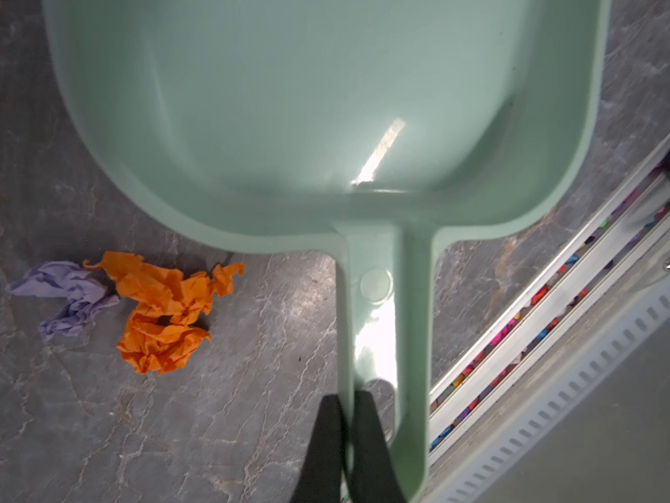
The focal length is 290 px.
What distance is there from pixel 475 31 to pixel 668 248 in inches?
8.33

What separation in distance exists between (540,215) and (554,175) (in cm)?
1.5

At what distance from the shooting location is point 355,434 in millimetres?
77

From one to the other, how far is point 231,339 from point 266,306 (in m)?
0.027

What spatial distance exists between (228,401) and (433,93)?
189 millimetres

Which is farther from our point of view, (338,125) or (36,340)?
(36,340)

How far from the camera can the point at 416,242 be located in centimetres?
8.7

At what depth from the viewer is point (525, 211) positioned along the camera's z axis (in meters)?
0.090

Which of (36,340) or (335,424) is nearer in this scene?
(335,424)

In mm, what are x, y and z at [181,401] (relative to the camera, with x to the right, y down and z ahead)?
(-91, 83, 176)

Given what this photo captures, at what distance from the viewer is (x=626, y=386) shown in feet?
0.811

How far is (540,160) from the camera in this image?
0.321 ft

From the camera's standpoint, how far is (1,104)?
0.111 meters

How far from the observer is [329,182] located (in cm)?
10.8

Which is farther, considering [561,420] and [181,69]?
[561,420]

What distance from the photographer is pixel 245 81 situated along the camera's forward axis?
3.79 inches

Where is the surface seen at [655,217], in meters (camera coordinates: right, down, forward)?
(0.211, -0.021, 0.187)

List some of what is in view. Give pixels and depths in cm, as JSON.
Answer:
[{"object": "dustpan", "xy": [324, 102], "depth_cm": 10.3}]
